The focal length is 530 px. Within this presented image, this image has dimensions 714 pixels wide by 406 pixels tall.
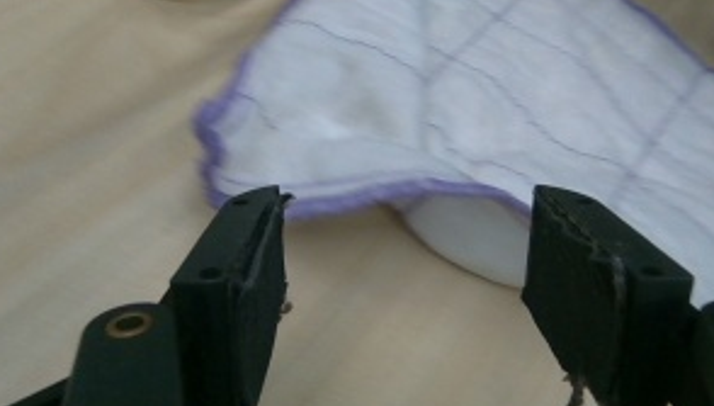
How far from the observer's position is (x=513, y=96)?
224 millimetres

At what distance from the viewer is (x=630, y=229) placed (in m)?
0.08

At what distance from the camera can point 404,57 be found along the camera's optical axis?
206mm

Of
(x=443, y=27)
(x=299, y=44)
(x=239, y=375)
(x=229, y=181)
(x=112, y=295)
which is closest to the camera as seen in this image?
(x=239, y=375)

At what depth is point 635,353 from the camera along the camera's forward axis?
0.235 feet

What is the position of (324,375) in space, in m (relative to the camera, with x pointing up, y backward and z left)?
(-0.048, -0.148, 0.009)

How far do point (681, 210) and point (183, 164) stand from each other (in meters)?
0.20

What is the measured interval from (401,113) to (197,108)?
0.07 metres

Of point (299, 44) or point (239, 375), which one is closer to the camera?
point (239, 375)

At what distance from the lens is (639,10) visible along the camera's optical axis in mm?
285

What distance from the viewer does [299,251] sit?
0.16m

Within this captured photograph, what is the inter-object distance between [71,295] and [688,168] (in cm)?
24.3

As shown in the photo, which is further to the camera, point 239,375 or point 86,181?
point 86,181

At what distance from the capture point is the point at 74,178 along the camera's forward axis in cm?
15.7

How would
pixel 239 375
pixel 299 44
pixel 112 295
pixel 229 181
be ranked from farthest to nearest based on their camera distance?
pixel 299 44 > pixel 229 181 > pixel 112 295 > pixel 239 375

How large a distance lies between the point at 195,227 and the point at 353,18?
0.349 ft

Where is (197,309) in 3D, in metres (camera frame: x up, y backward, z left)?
(-0.014, -0.070, 0.021)

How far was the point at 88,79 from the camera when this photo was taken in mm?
175

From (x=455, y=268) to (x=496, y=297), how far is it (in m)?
0.02

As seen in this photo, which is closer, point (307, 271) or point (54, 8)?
point (307, 271)

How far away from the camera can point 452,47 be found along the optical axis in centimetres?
22.9

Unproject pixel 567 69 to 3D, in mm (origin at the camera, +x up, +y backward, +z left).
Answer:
(63, -243, -98)

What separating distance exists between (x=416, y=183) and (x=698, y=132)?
0.561 ft
